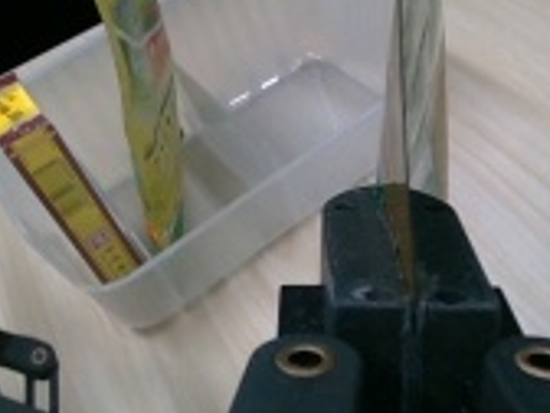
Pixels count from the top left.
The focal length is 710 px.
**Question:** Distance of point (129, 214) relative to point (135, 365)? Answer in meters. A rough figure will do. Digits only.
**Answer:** 0.11

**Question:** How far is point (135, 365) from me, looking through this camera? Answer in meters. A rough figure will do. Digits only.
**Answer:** 0.37

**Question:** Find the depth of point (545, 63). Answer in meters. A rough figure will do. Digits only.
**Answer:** 0.44

